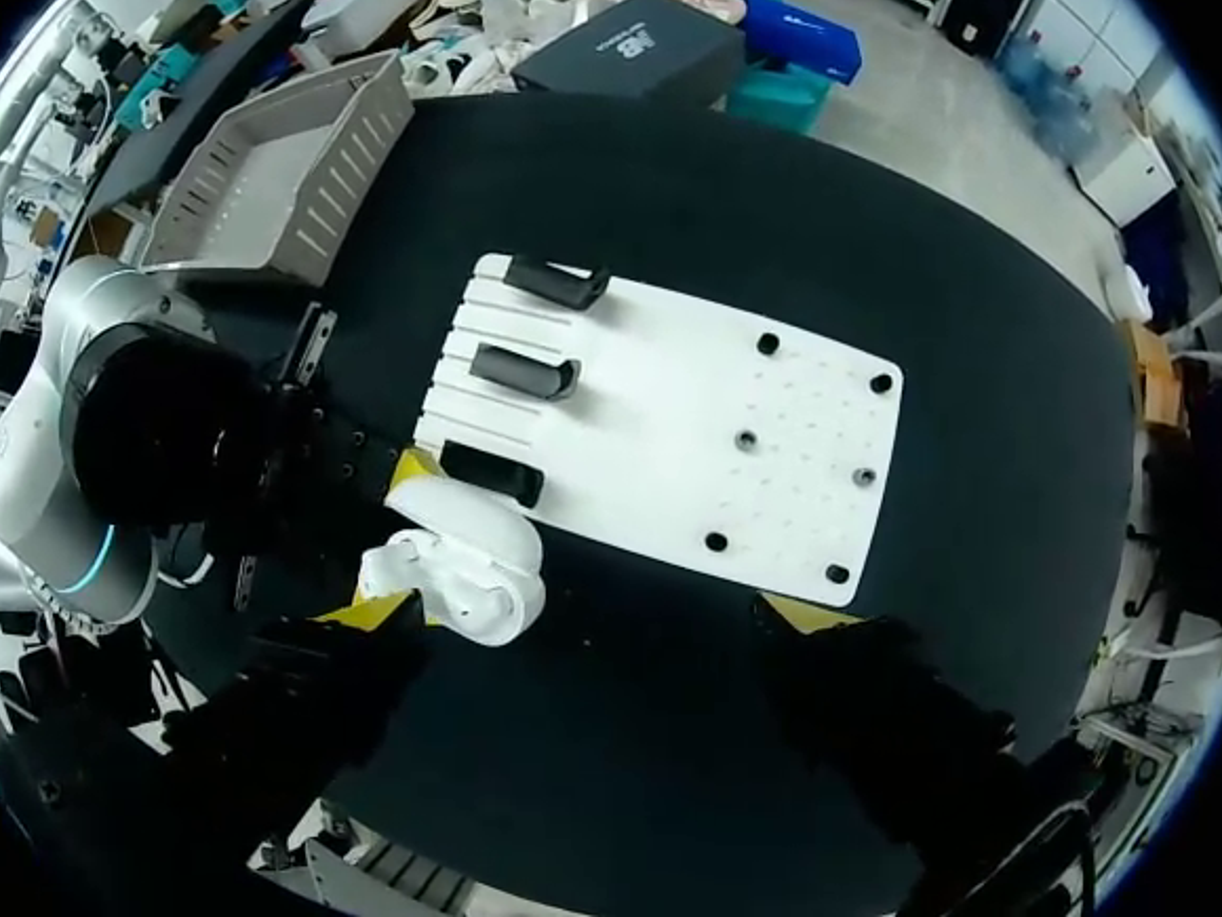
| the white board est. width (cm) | 16 |
